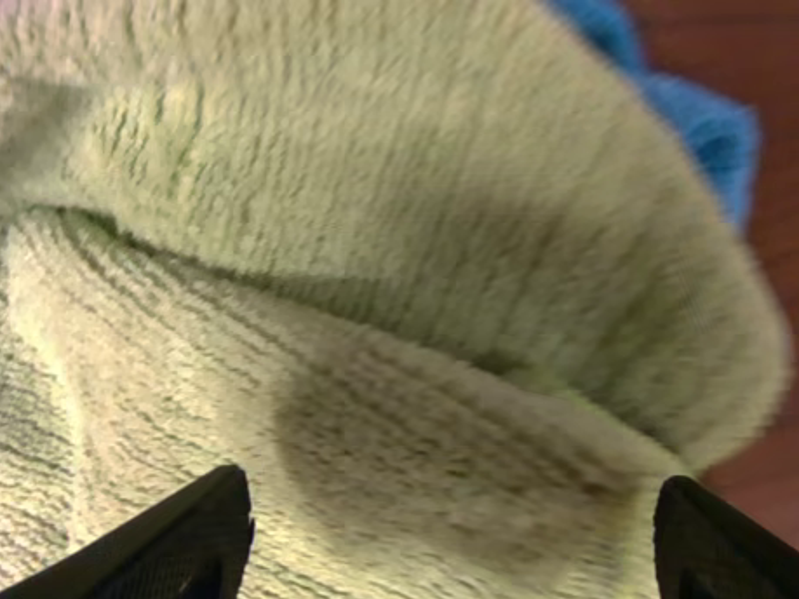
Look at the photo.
Q1. Work out how much the end effector should move sideways and vertically to point at the blue cloth located at 712,122. Answer in cm.
A1. right by 6, then up by 6

Q2. If the end effector travels 8 cm straight along where it's pointed, does it stop short of the blue cloth located at 712,122?
A2. No.

